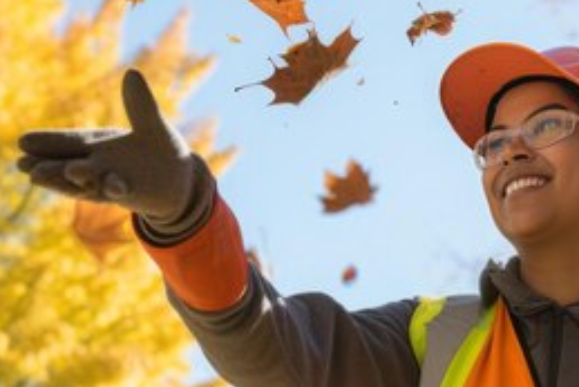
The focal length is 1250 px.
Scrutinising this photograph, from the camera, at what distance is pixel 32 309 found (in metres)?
9.20

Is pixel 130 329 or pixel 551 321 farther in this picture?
pixel 130 329

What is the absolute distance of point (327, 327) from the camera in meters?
2.40

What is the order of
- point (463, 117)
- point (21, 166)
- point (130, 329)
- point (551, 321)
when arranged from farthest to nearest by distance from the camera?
point (130, 329) > point (463, 117) > point (551, 321) > point (21, 166)

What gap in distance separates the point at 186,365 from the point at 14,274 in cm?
155

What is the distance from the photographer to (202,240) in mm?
2103

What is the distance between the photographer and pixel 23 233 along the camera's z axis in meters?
9.79

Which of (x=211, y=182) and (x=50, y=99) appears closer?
(x=211, y=182)

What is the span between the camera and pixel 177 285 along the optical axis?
7.13 ft

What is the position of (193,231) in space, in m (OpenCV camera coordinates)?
(-0.16, 0.06, 2.09)

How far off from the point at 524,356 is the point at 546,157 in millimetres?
442

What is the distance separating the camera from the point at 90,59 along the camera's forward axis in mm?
10811

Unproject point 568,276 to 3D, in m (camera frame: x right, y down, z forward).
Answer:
(0.57, 0.17, 2.56)

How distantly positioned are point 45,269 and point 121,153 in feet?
25.4

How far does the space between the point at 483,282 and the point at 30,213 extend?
7702 mm

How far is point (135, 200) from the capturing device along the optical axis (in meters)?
1.96

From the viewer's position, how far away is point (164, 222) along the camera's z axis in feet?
6.78

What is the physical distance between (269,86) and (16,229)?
7369 mm

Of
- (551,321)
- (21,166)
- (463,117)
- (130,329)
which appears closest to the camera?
(21,166)

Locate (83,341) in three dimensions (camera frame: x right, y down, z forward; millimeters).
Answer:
(-1554, 1112, 9375)

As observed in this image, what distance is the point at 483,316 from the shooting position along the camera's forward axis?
250 cm

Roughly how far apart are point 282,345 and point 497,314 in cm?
47
